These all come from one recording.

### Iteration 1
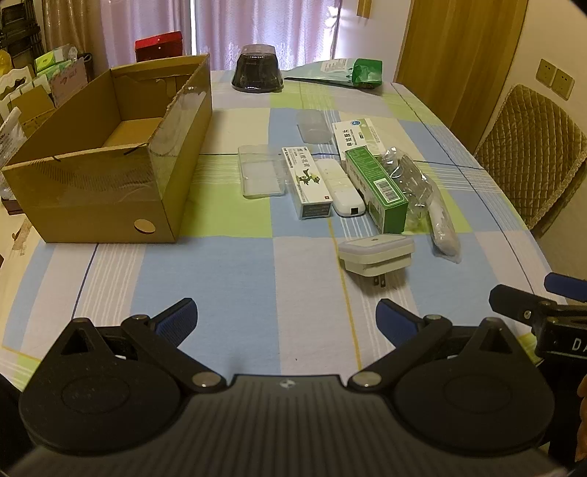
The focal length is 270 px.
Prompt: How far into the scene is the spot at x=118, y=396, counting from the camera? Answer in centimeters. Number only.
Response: 4.6

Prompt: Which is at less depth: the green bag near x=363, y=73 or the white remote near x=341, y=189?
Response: white remote

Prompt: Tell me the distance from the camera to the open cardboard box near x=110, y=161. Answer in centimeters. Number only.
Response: 19.5


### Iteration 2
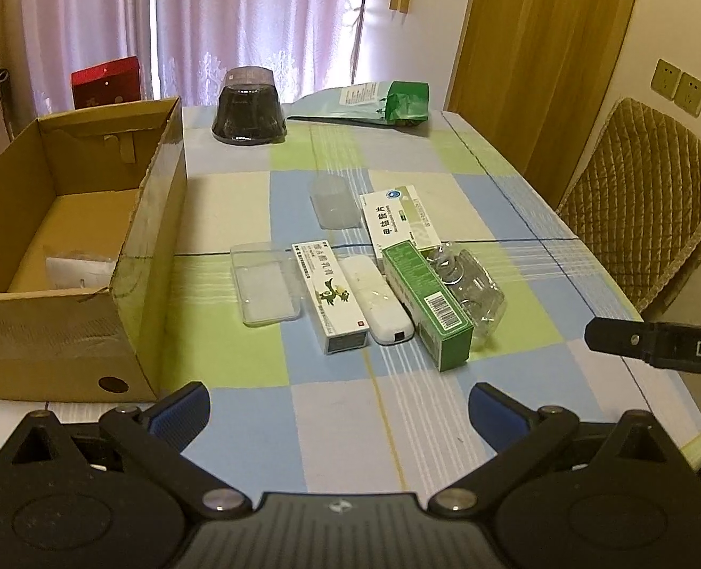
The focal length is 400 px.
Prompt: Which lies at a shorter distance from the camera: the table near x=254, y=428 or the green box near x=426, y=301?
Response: table

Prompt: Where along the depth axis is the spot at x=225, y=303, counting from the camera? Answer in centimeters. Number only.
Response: 36.6

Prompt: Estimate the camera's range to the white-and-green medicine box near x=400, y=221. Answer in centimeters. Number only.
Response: 44.1

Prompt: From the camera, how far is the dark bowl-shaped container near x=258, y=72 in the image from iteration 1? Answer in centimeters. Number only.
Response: 55.0

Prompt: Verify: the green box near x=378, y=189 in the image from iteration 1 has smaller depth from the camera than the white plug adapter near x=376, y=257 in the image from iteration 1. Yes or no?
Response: No.


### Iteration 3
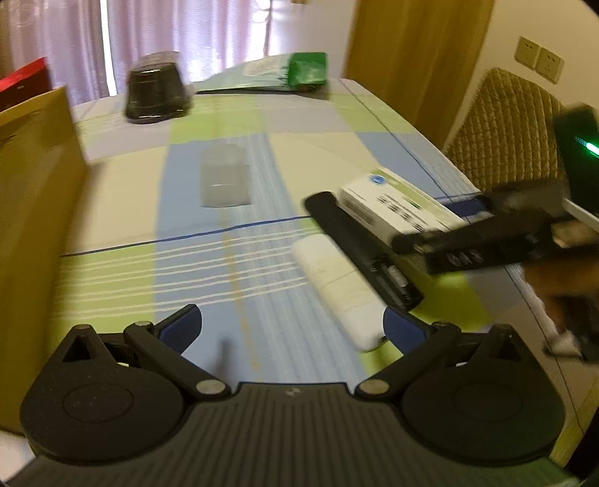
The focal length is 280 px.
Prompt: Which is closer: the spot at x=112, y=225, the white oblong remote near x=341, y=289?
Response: white oblong remote near x=341, y=289

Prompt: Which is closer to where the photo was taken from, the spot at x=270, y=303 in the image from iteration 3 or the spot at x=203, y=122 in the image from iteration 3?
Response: spot at x=270, y=303 in the image from iteration 3

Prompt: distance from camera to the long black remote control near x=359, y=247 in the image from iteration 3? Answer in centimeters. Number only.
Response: 24.5

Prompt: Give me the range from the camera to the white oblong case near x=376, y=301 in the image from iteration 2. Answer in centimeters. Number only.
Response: 37.2

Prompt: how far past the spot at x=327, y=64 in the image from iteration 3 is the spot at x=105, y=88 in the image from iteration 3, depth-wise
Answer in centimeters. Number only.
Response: 54.6

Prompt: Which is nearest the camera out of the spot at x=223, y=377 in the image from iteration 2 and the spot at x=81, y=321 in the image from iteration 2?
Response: spot at x=81, y=321 in the image from iteration 2

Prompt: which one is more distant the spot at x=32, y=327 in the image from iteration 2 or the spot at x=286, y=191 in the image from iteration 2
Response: spot at x=286, y=191 in the image from iteration 2

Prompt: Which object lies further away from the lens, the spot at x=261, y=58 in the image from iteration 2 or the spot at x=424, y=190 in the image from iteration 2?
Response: spot at x=261, y=58 in the image from iteration 2

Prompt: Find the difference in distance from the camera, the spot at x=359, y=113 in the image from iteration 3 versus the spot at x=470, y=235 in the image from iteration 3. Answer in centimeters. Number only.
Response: 33.6

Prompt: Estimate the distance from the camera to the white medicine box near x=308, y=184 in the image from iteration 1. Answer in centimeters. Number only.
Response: 33.2

